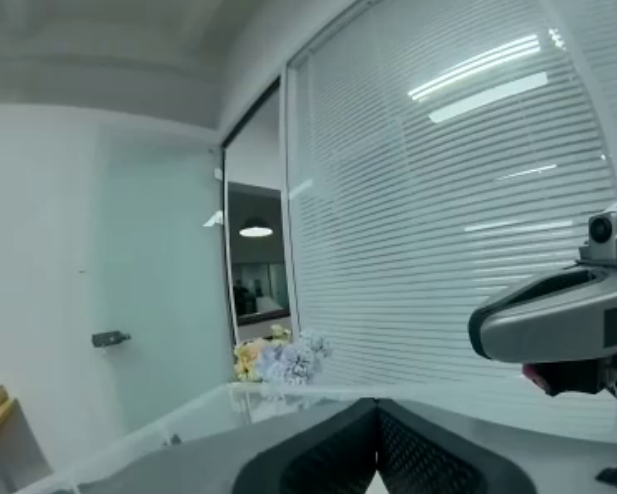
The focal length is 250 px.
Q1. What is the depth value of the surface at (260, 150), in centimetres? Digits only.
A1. 180.9

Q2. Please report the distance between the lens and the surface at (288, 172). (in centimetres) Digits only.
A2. 116.3

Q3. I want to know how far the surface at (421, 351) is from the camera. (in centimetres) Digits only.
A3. 60.3

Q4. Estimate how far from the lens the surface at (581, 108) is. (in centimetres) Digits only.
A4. 31.0

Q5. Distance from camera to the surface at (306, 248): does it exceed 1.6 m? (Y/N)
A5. N.

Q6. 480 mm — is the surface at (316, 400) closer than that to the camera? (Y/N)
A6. Y.

